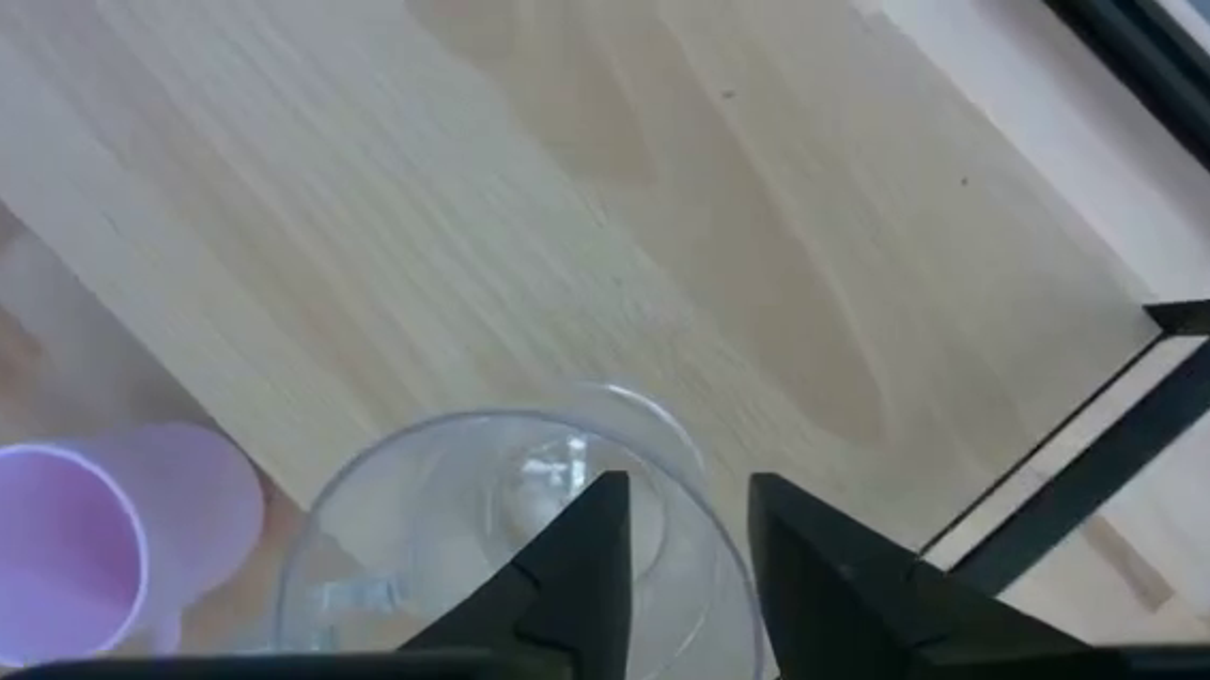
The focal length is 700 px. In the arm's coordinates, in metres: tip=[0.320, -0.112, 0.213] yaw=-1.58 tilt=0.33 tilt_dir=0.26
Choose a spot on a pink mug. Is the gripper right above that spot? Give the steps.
Pink mug: at (60, 514)
Spot straight below the gripper: (705, 444)
Error right in the picture: about -0.267 m
Error up in the picture: about -0.045 m
Picture right, in the arm's axes = (cos(yaw), sin(yaw)) = (cos(-1.58), sin(-1.58)) = (-0.009, -1.000)
Picture up, in the arm's axes = (-sin(yaw), cos(yaw)) = (1.000, -0.009)
Move = error right * picture right + error up * picture up = -0.267 * (-0.009, -1.000) + (-0.045) * (1.000, -0.009) = (-0.043, 0.267) m
Goal = tip + move = (0.320, -0.112) + (-0.043, 0.267) = (0.277, 0.155) m
Distance to move = sqrt((-0.043)^2 + 0.267^2) = 0.270 m
Lined up (within 0.02 m)? 0.270 >= 0.02, so no
